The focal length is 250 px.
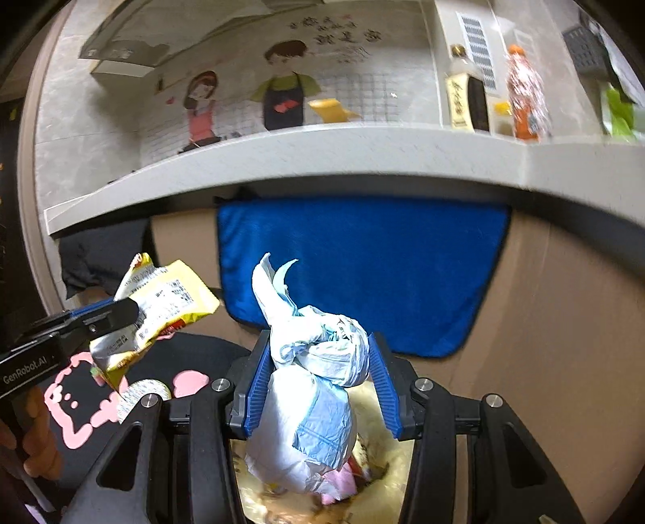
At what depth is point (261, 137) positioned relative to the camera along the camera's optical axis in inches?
9.48

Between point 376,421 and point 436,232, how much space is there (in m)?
0.24

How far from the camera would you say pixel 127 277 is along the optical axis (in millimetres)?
142

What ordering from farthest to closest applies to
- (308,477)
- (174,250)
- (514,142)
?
(174,250)
(514,142)
(308,477)

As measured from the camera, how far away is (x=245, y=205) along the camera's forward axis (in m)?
0.30

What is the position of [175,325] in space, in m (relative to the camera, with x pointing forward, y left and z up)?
(0.140, 0.095, -0.034)

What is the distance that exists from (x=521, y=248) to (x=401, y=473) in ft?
0.95

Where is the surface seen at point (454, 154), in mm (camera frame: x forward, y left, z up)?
(203, -134, 119)

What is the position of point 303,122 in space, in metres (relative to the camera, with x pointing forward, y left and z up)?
(0.746, 0.061, 0.523)

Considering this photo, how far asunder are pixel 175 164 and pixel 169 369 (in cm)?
33.6

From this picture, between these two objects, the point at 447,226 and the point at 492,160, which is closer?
the point at 492,160

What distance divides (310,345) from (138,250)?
0.41 m

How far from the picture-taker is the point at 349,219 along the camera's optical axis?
276 mm

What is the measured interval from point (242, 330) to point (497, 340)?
39.6 centimetres

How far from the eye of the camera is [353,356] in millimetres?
103

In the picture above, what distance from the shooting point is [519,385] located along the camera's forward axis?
0.661 feet

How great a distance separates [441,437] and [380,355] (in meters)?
0.05

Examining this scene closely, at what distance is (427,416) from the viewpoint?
60 mm

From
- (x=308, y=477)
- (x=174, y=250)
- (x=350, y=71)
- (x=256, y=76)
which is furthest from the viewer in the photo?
(x=256, y=76)

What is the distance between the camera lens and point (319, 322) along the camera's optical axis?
10.7 cm

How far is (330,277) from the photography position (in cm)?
30.9

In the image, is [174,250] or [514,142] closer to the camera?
[514,142]

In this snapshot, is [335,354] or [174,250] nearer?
[335,354]
